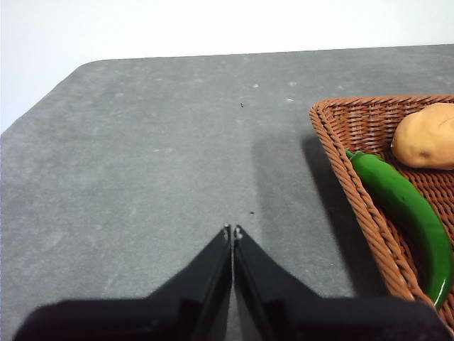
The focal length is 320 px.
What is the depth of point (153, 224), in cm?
30.1
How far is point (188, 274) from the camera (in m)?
0.090
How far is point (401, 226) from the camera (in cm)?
26.2
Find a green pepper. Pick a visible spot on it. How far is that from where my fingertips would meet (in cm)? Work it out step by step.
Where the fingertips would meet: at (232, 236), depth ≈ 13.3 cm
Green pepper: at (404, 214), depth ≈ 25.4 cm
Ahead = object depth - fingertip depth = 25.4 - 13.3 = 12.1 cm
Right of the fingertips ≈ 13.5 cm
Down from the fingertips ≈ 0.7 cm
Distance = √(ahead² + right² + down²) = √(12.1² + 13.5² + 0.7²) = 18.1 cm
